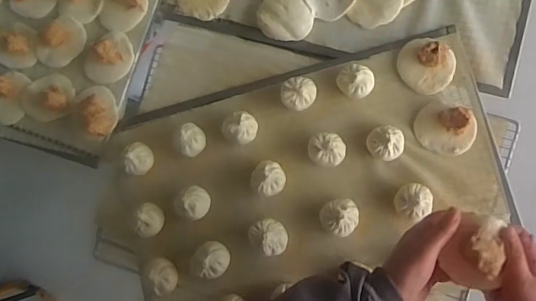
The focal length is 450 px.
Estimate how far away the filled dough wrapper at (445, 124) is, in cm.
67.1
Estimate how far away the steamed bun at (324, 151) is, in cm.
68.7
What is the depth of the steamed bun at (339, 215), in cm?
68.2
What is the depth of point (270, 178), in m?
0.677
